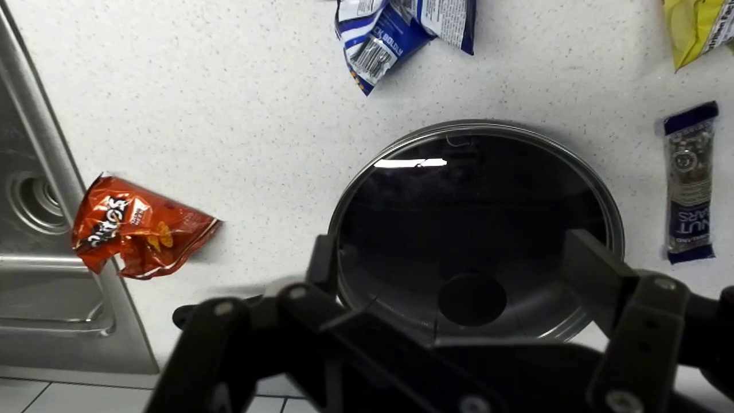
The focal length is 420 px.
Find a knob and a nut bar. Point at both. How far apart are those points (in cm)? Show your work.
Knob: at (471, 299), depth ≈ 36.0 cm
Nut bar: at (690, 190), depth ≈ 39.0 cm
Difference across the image ≈ 23.1 cm
Depth difference = 39.0 - 36.0 = 3.0 cm
Distance = sqrt(difference across the image^2 + depth difference^2) = sqrt(23.1^2 + 3.0^2) = 23.3 cm
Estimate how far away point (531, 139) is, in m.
0.344
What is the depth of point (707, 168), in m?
0.381
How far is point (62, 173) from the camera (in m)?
0.498
